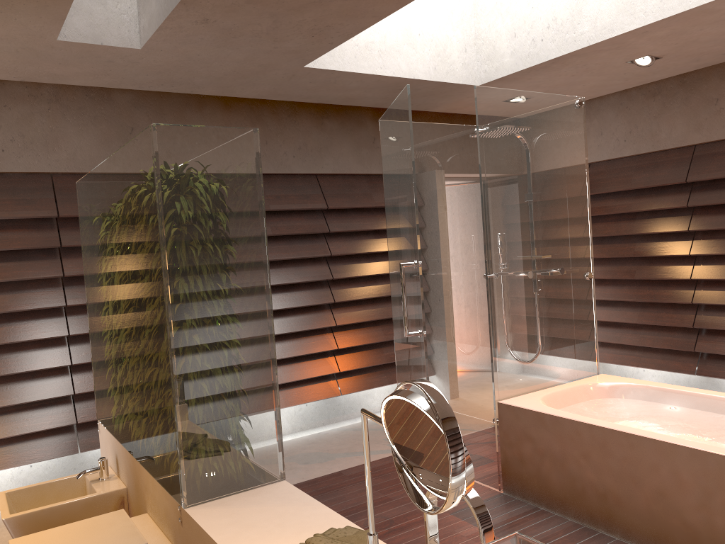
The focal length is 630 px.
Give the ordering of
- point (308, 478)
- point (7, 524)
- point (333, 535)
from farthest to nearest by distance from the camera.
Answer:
point (308, 478)
point (7, 524)
point (333, 535)

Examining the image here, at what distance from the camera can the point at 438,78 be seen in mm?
4388

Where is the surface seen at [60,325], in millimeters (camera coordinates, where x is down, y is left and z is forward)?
(340, 1923, 3998)

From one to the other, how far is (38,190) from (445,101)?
120 inches

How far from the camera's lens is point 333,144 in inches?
203

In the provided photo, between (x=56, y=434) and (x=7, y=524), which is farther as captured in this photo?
(x=56, y=434)

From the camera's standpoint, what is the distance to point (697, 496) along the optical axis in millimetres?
2498

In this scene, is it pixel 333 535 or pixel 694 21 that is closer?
pixel 333 535

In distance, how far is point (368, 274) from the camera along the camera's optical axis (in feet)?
17.2

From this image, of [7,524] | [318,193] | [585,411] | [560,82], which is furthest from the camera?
[318,193]

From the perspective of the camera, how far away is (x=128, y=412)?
253 centimetres

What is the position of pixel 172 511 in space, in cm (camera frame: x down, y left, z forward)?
(79, 63, 209)

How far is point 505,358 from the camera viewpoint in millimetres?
3451

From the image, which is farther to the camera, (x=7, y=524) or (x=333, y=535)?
(x=7, y=524)

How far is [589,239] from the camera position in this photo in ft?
12.6

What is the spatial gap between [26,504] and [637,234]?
4.82 metres

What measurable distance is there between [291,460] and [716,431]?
2.52 m

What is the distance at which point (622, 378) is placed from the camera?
12.2 ft

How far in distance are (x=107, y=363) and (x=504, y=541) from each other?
2.15 meters

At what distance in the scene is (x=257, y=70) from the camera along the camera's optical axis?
3.82 m

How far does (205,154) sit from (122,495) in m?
1.58

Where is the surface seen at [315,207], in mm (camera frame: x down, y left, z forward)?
(-507, 372, 4964)

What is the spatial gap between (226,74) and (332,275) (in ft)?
6.00
